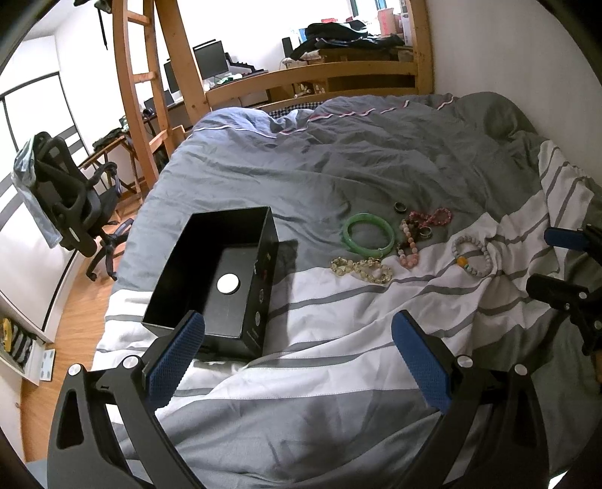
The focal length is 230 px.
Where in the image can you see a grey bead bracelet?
(472, 257)

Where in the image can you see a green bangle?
(369, 232)

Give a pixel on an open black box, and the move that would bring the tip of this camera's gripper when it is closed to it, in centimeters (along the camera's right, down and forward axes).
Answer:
[211, 278], offset (-12.0, 0.4, 17.1)

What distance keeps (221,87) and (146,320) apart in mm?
930

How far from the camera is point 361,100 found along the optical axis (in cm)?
65.4

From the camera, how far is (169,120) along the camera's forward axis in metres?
0.75

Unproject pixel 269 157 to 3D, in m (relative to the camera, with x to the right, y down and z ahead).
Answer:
(-0.066, -0.214, 0.500)

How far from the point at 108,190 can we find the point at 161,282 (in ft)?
5.15

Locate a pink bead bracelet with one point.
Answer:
(408, 246)

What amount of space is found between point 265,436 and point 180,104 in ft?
6.61

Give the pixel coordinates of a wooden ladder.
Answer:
(139, 75)

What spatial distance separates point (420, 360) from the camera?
0.248 ft

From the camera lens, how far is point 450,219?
300mm

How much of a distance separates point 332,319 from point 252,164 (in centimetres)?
37.0

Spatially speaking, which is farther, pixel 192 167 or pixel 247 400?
pixel 192 167

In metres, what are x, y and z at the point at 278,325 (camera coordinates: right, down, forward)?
(-0.022, 0.081, 0.240)

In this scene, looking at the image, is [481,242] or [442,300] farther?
[481,242]

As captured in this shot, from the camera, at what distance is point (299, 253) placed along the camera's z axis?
1.015 ft

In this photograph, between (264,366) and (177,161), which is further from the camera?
(177,161)

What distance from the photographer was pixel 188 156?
471 millimetres

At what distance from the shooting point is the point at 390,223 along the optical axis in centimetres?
32.3

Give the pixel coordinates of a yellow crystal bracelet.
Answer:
(361, 265)

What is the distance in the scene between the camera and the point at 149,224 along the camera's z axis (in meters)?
0.35
